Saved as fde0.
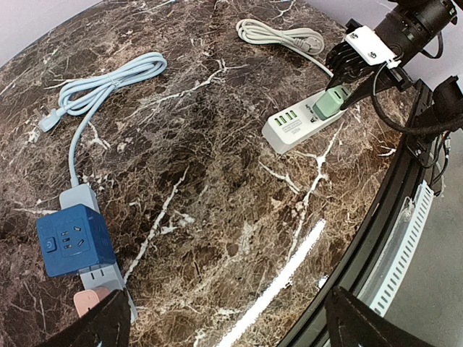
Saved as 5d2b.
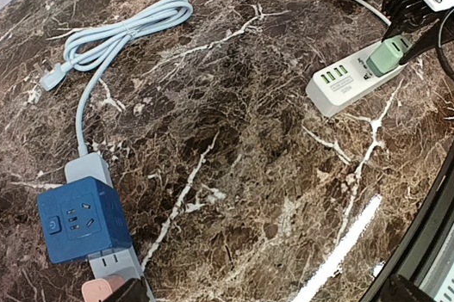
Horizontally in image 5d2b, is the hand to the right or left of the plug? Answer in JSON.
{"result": "right"}

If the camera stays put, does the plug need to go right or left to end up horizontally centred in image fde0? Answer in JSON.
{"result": "right"}

